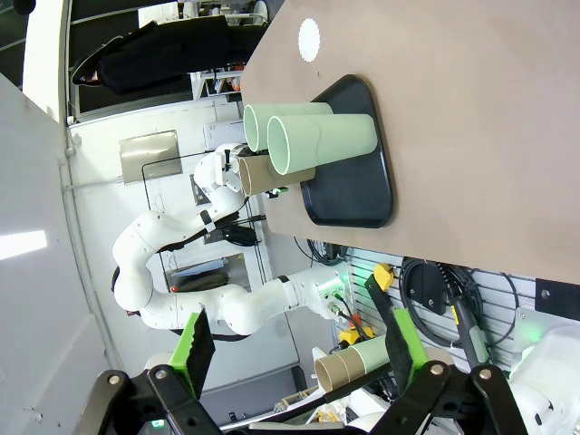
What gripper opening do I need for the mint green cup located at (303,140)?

approximately 7.1 centimetres

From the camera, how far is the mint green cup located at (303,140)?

approximately 43.8 centimetres

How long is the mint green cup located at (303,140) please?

approximately 17.2 centimetres

